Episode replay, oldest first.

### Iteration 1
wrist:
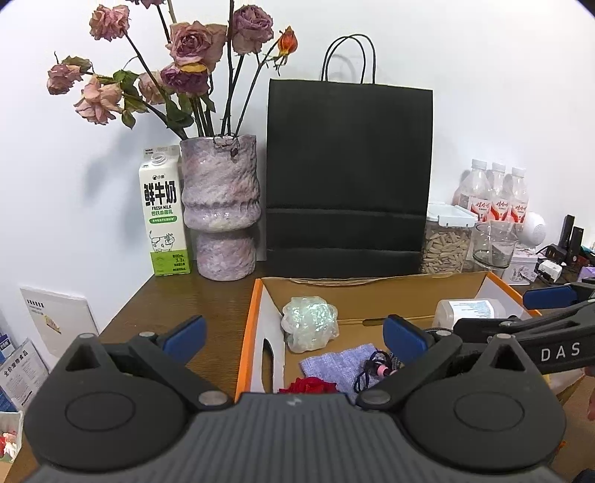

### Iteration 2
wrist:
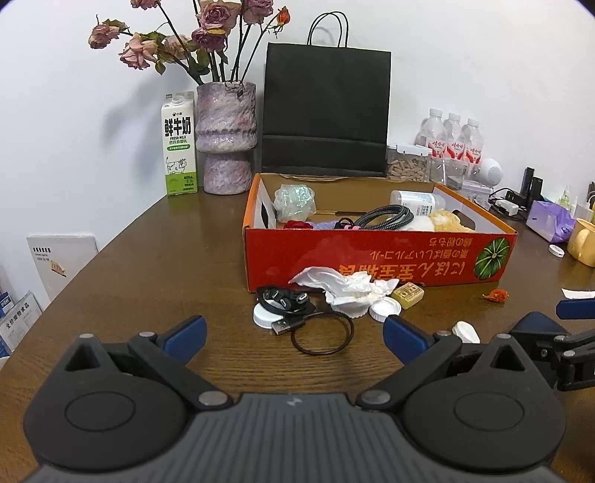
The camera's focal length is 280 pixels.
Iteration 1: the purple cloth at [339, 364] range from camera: 27.7 cm

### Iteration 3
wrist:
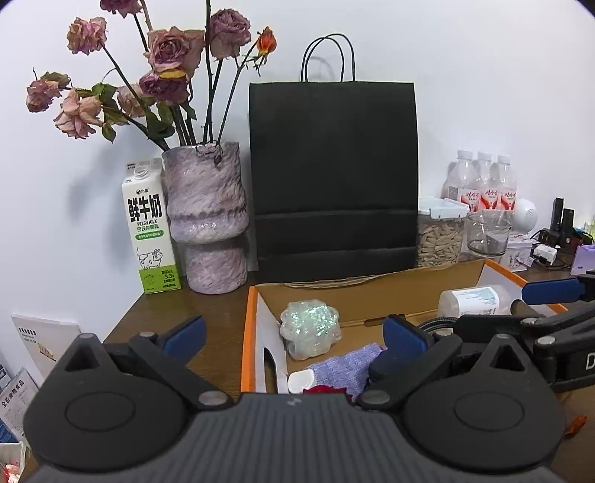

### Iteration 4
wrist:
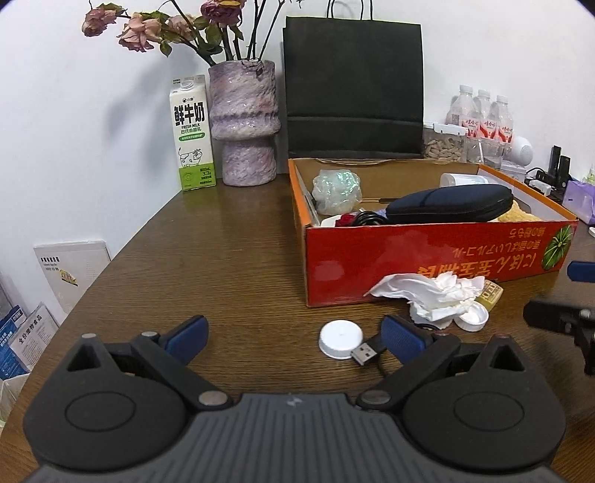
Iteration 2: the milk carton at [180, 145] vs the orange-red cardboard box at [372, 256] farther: The milk carton
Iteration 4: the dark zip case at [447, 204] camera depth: 20.9 cm
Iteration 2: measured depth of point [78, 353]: 6.8 cm
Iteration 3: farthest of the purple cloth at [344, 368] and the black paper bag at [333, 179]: The black paper bag
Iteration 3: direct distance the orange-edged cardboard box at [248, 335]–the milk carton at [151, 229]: 30.7 cm
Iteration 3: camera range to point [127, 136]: 46.1 cm
